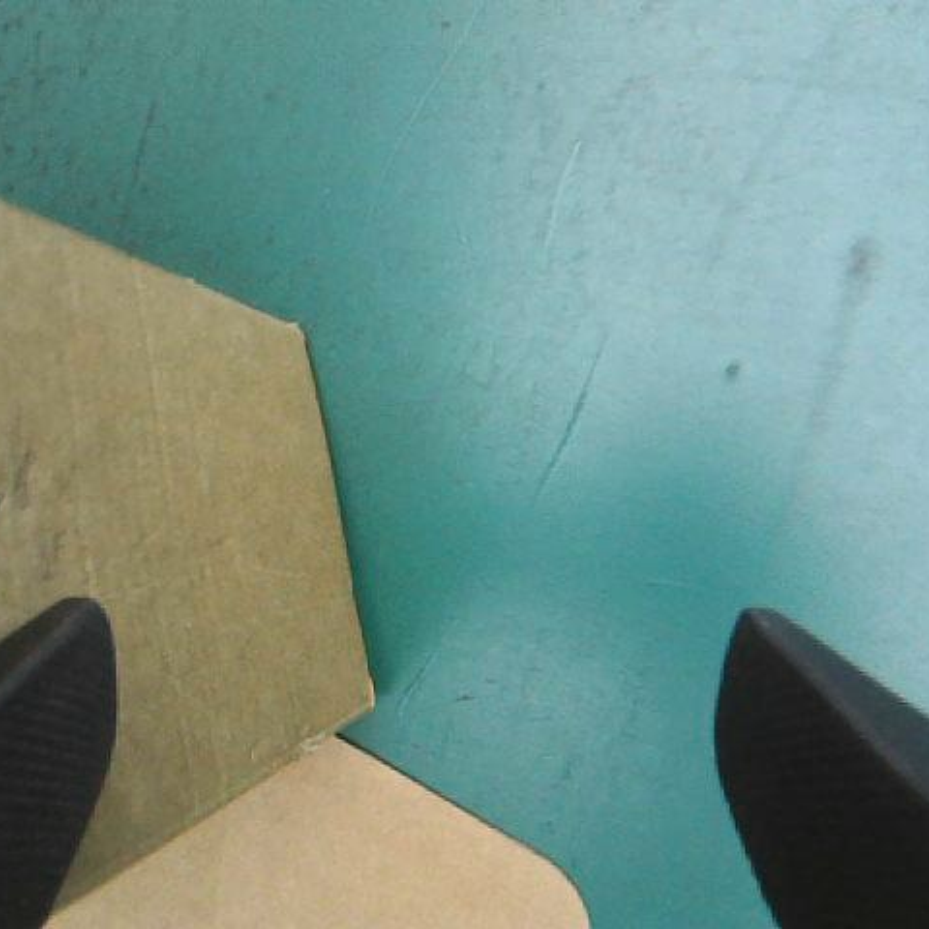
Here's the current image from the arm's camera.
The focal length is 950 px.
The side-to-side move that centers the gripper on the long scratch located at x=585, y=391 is 0.043 m to the right.
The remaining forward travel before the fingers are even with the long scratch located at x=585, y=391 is 0.124 m.
